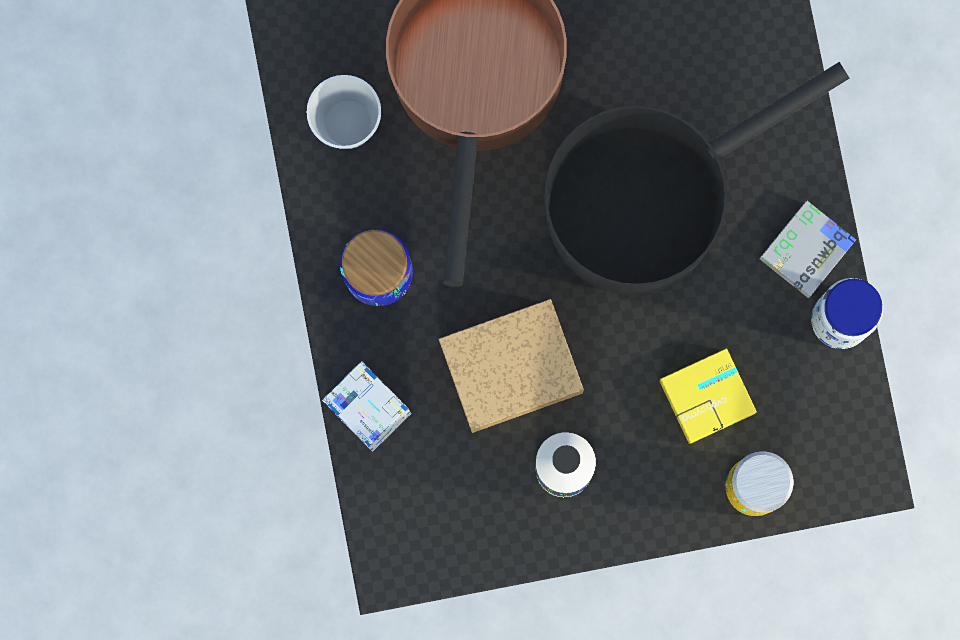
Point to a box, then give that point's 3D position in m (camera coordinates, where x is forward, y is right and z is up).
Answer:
(807,249), at (3.337, 0.367, 0.079)

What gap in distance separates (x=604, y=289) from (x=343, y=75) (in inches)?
14.91

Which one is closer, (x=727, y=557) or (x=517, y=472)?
(x=517, y=472)

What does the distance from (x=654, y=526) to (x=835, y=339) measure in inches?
11.59

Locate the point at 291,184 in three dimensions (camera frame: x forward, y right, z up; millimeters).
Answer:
(3380, -214, 154)

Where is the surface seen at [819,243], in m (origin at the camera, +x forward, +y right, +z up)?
(3.337, 0.381, 0.086)

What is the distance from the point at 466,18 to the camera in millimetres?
3392

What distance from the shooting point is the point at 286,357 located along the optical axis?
4.26 m

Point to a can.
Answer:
(759, 483)

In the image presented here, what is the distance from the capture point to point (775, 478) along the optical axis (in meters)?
3.22

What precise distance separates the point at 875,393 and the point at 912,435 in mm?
907

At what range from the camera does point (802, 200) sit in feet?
11.05

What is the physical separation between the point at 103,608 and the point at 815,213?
1378 mm

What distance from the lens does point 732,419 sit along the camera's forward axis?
331.4cm

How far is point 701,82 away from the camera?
11.104 ft

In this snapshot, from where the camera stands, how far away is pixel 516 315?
330.6cm

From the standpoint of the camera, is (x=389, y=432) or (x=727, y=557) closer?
(x=389, y=432)

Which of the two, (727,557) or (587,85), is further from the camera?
(727,557)

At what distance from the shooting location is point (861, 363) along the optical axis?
3350 millimetres
